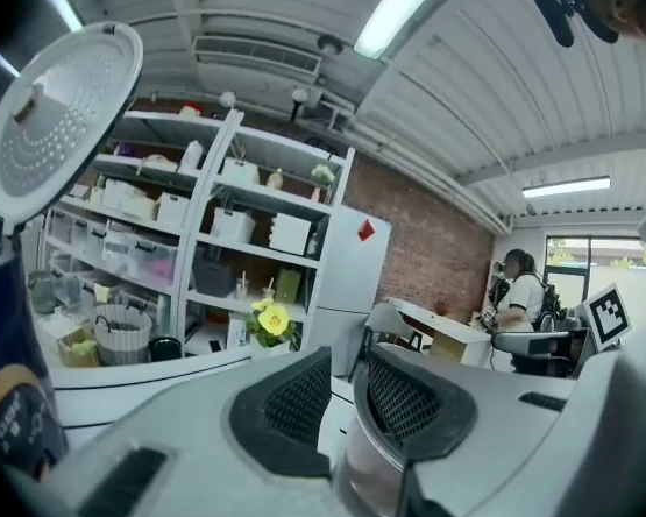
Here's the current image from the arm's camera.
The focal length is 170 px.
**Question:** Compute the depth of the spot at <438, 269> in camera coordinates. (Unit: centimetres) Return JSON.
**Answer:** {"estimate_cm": 241}

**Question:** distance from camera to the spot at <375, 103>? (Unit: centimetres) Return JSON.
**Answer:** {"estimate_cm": 154}

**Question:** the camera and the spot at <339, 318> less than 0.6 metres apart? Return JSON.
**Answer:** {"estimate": false}

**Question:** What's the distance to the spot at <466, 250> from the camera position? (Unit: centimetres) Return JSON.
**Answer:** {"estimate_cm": 259}

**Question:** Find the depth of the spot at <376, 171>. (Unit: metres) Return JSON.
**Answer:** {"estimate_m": 2.08}

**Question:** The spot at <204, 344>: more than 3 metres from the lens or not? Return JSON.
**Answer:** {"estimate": false}

